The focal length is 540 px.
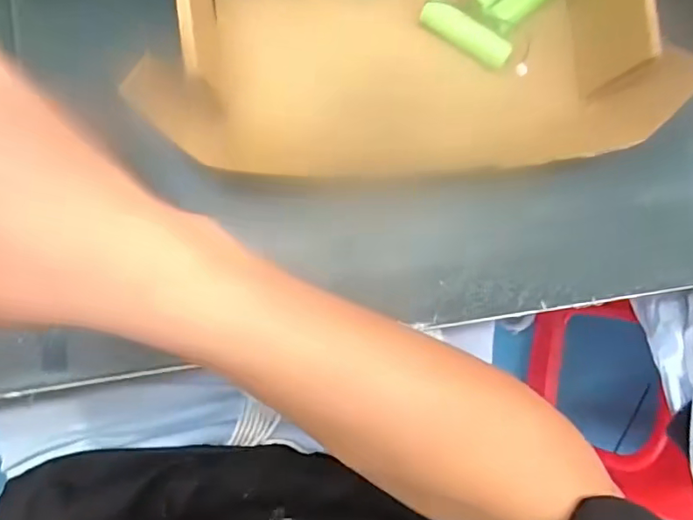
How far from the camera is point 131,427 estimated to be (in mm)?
382

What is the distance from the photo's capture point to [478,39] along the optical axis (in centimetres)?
26.9

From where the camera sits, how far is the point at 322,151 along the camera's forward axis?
265mm

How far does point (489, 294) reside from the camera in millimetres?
274

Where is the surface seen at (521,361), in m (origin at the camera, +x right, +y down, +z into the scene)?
(0.339, 0.196, 1.022)

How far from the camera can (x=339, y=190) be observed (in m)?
0.26

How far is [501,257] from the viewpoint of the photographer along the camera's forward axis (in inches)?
10.88

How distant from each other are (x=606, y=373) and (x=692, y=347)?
65.1cm

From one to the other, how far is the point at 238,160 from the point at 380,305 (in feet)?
0.32

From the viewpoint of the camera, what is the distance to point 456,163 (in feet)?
0.89

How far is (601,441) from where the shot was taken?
1.11 meters

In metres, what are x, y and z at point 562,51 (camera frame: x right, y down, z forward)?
(0.110, -0.107, 0.269)

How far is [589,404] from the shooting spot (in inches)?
44.15

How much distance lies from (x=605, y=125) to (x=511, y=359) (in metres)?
0.85

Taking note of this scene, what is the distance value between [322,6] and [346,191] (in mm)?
100

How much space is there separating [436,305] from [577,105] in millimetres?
122

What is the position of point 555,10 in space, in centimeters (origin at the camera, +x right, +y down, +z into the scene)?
(10.9, -13.0, 27.5)

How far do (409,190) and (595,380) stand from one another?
1.01 m
